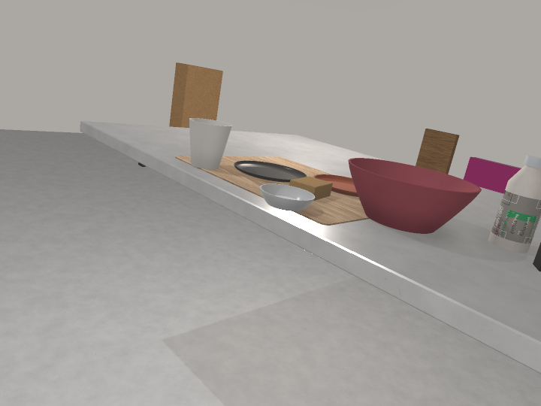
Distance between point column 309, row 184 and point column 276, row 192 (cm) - 6.3 centimeters
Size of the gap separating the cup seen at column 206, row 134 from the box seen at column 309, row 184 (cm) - 15.6 centimeters
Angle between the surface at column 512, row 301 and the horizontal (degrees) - 0 degrees
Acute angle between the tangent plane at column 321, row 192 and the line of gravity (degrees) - 0 degrees
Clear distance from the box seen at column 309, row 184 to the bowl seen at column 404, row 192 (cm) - 5.3 centimeters
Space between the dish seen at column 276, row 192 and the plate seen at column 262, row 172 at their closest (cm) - 8.0 centimeters
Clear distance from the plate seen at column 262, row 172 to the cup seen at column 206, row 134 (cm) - 2.6 centimeters
